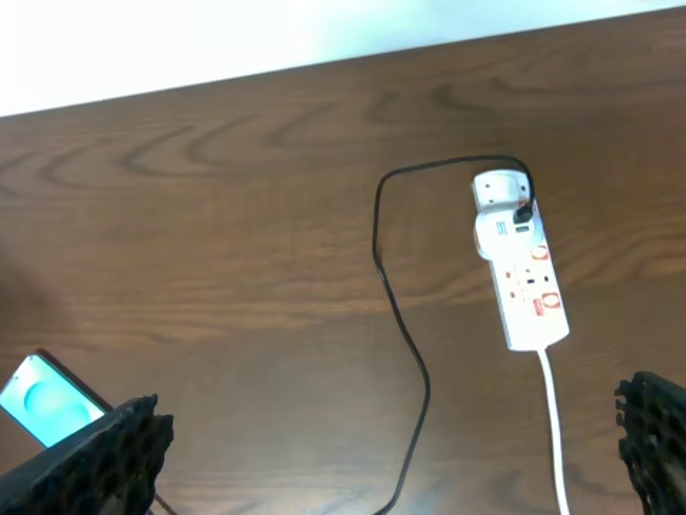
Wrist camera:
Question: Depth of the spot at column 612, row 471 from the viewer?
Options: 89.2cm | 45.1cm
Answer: 45.1cm

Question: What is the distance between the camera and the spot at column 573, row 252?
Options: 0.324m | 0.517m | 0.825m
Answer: 0.517m

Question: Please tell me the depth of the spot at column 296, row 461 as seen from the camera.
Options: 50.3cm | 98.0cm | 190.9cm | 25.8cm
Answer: 50.3cm

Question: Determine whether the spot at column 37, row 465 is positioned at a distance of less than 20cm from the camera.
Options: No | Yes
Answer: Yes

